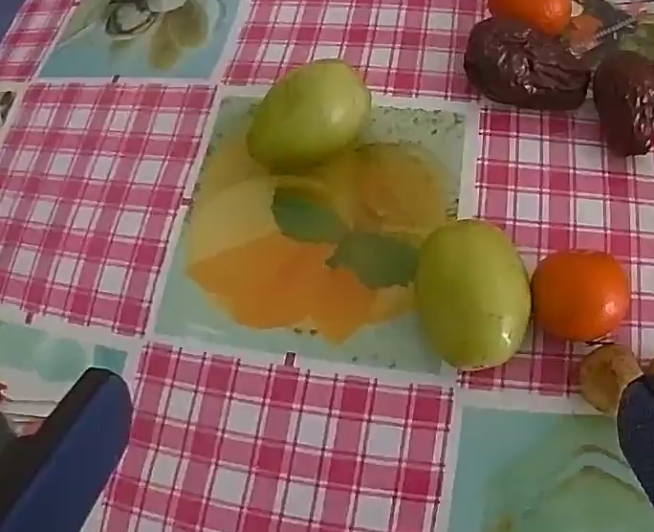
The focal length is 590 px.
Q1. Checking: how far is pixel (98, 148) from my camera right now?
A1. 0.267 m

Q2. Am I right that pixel (114, 425) is closer to the camera than pixel (199, 412), or not? Return a boolean.
A2. true

Q3. Can you tell me whether pixel (27, 425) or pixel (74, 489) is closer to the camera?
A3. pixel (74, 489)

